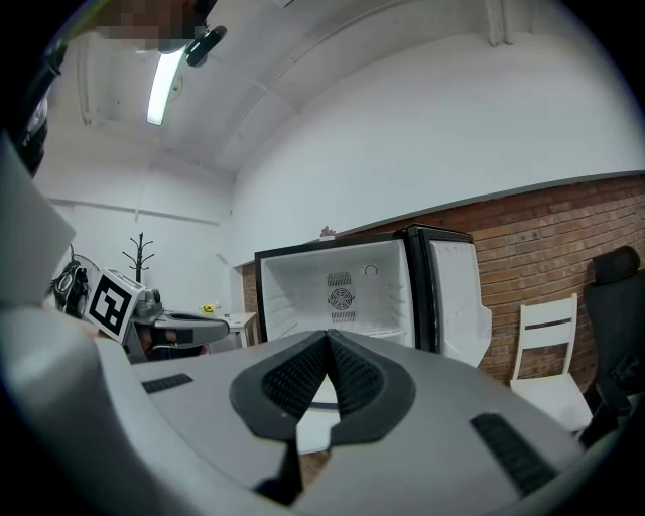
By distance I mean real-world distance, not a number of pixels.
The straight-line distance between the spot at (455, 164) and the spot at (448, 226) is 13.3 inches.
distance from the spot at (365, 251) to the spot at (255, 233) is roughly 63.7 inches
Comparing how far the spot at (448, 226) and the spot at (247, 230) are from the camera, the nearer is the spot at (448, 226).
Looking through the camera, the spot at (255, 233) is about 66.6 inches away.
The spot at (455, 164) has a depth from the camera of 22.8 inches.
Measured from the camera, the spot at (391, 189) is 31.4 inches away.
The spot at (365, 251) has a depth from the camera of 15.4 inches.
